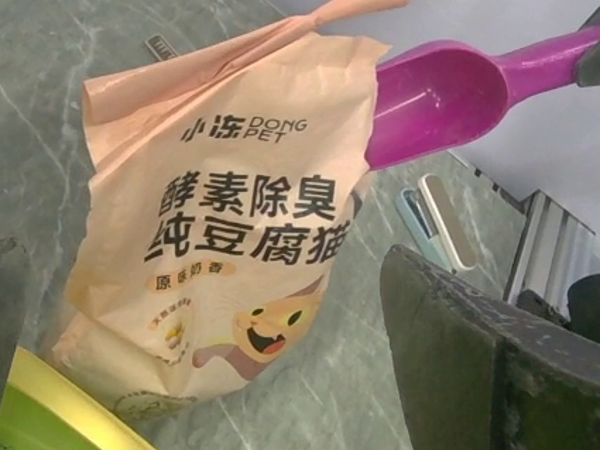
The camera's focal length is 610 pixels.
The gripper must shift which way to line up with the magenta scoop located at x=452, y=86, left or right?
right

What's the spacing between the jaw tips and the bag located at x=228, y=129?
13.4 cm

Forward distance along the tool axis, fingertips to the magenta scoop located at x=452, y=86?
16.7 cm

